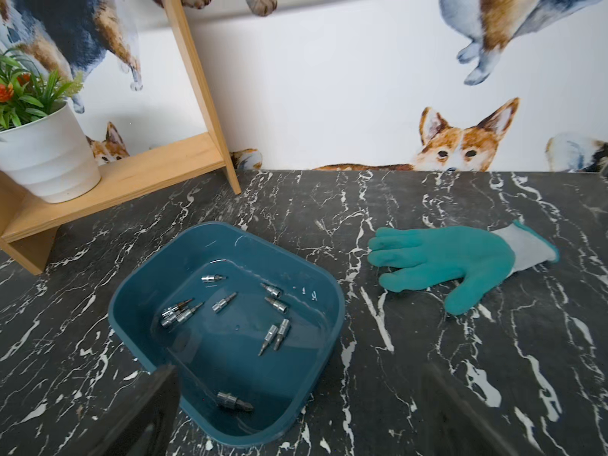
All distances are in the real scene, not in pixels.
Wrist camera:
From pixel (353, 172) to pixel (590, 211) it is 358 mm.
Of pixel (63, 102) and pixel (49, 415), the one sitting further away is pixel (63, 102).
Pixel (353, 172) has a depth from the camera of 518 mm.
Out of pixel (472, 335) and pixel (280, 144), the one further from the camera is pixel (280, 144).
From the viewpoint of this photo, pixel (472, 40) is 395 mm away.
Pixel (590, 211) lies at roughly 377 mm from the camera.
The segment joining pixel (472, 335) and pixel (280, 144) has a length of 469 mm.
